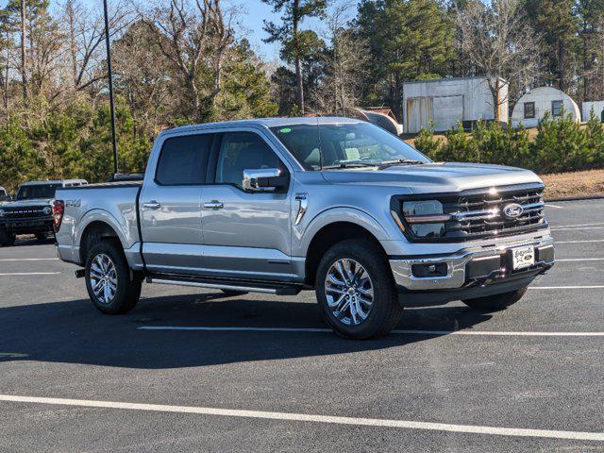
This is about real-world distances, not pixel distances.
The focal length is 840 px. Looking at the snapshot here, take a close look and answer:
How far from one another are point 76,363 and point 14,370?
1.72 feet

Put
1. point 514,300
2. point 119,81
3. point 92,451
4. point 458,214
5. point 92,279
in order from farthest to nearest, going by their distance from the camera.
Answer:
1. point 119,81
2. point 92,279
3. point 514,300
4. point 458,214
5. point 92,451

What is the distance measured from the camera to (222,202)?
855cm

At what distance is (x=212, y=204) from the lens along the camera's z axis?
8.66m

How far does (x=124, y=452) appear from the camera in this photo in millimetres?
4836

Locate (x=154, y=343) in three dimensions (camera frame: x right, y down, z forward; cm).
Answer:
(-145, 114, 820)

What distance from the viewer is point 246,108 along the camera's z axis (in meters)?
48.8

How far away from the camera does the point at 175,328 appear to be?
8.94 m

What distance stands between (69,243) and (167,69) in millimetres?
52786

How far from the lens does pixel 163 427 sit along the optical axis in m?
5.29

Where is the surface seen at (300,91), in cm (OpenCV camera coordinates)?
(-11, -1011, 6241)

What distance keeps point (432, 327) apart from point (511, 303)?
111 cm

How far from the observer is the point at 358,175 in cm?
759

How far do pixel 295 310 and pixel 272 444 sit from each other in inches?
190

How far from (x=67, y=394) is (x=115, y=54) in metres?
57.2

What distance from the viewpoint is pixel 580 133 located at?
110ft

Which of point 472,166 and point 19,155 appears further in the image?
point 19,155

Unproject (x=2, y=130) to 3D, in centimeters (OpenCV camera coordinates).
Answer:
(-1322, -423, 3688)

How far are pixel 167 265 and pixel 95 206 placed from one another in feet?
4.85

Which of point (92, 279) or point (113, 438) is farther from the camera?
point (92, 279)

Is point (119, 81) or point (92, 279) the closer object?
point (92, 279)

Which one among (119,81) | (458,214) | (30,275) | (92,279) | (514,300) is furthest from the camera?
(119,81)

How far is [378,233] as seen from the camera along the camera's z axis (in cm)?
721
